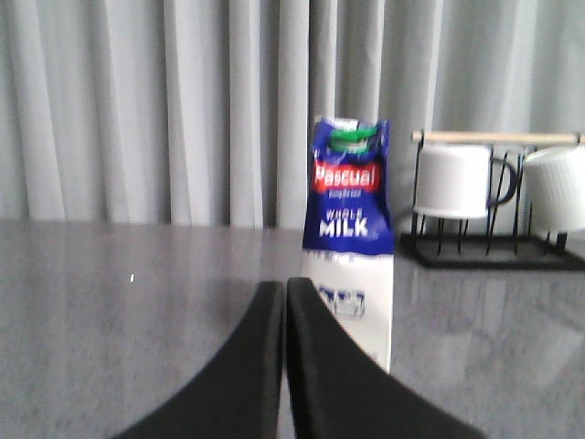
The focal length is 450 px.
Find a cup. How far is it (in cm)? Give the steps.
Location: (453, 171)
Opposite edges: (417, 181), (516, 181)
Apparent size = 516 - 417 = 99 px
Physical size ≈ 13.0 cm
Depth = focal length * physical size / apparent size = 450 * 13.0 / 99 = 59.1 cm
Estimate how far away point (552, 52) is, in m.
0.70
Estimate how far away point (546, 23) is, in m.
0.70
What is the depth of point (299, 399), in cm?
7.7
